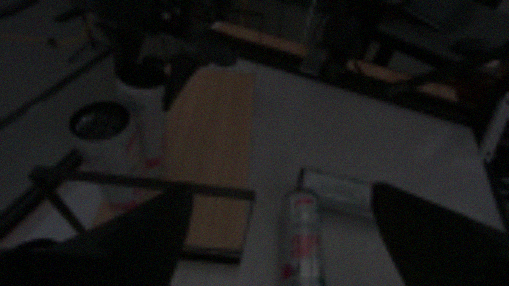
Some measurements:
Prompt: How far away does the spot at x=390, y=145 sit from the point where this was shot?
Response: approx. 23.3 inches

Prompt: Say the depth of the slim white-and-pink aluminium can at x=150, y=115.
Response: approx. 12.8 inches

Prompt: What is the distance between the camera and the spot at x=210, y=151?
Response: approx. 18.2 inches

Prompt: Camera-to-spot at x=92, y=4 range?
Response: approx. 11.3 inches

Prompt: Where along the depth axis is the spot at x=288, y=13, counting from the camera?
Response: approx. 118.9 inches

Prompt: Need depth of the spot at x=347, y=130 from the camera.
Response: approx. 24.0 inches

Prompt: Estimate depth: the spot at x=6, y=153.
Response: approx. 56.2 inches

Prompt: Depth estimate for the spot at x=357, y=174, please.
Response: approx. 20.8 inches

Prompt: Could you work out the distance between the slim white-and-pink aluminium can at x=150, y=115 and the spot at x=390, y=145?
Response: approx. 19.5 inches

